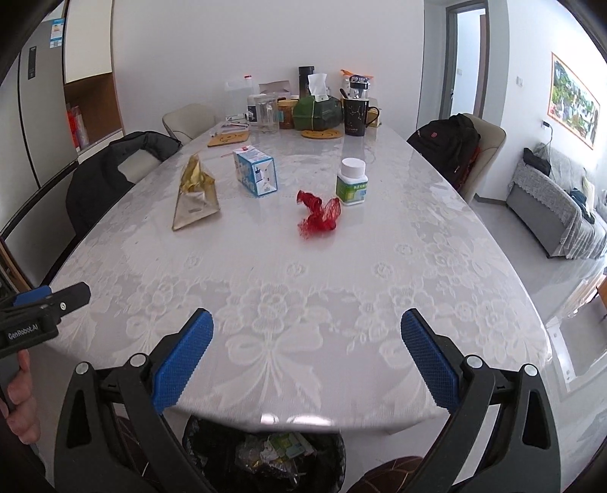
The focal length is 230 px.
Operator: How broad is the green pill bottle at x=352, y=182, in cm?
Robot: 4.9 cm
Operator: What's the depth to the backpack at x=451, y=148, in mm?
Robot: 758 mm
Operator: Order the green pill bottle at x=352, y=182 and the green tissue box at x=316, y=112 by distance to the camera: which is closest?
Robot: the green pill bottle
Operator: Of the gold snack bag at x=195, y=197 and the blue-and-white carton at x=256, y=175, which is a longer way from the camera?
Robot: the blue-and-white carton
